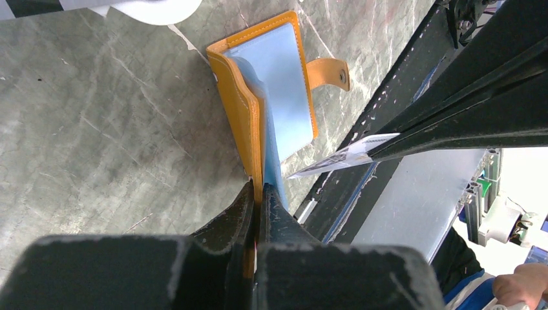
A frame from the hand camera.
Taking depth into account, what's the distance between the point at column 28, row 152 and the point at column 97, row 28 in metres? 0.066
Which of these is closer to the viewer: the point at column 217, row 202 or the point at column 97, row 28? point at column 97, row 28
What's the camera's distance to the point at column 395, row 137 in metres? 0.121
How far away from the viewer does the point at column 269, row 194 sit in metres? 0.121
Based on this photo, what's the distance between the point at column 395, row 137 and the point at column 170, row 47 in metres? 0.125
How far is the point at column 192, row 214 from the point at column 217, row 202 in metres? 0.020
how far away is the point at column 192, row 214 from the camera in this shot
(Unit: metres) 0.195
